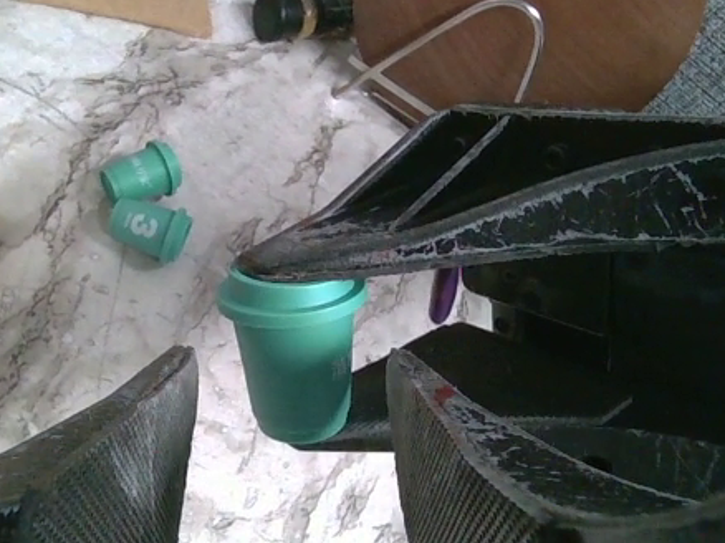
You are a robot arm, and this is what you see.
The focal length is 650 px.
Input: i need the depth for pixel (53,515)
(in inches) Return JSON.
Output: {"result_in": 2.6}
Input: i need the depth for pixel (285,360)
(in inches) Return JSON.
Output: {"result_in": 5.9}
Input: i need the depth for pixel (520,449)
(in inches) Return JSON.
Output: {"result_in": 3.5}
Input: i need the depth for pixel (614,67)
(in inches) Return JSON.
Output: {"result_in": 19.5}
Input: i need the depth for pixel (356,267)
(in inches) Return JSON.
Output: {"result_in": 5.7}
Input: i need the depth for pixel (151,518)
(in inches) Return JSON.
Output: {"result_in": 4.1}
